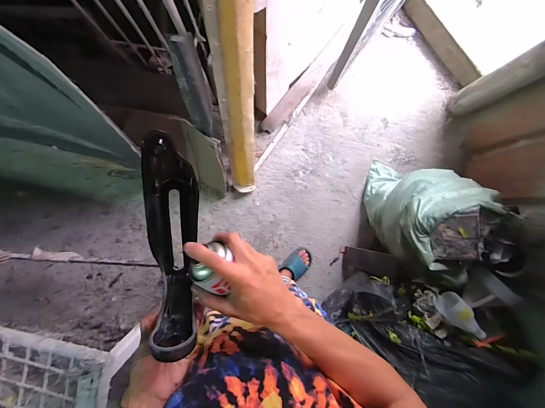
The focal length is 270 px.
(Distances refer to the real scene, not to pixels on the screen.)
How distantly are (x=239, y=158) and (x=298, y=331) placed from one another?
0.95 metres

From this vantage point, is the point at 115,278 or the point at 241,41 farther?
the point at 115,278

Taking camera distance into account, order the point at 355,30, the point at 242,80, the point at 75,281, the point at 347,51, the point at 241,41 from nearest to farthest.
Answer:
1. the point at 241,41
2. the point at 242,80
3. the point at 355,30
4. the point at 347,51
5. the point at 75,281

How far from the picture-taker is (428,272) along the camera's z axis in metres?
1.02

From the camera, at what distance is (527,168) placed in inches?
39.84

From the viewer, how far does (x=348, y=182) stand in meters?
1.49

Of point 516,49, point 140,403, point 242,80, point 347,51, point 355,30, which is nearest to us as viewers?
point 140,403

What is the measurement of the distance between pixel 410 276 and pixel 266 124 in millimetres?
994

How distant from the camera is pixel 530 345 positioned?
2.907 ft

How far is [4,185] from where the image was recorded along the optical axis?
1.50 m

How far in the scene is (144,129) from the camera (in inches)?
51.17

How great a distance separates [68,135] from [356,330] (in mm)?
1507

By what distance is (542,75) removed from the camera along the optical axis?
3.072ft

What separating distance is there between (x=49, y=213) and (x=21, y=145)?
0.39 m

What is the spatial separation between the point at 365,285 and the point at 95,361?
923 millimetres

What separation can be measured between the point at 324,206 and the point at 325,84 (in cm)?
65.4

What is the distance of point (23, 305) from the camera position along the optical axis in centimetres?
146.3

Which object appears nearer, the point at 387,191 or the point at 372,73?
the point at 387,191

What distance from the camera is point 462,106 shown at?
1350 mm

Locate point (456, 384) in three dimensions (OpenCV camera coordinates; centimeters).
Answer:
(61.2, 60.2, 91.5)

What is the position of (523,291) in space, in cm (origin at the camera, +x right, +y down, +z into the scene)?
(77.8, 27.0, 85.1)

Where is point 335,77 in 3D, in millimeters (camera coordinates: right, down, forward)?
(301, -603, 1308)

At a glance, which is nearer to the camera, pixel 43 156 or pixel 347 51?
pixel 347 51
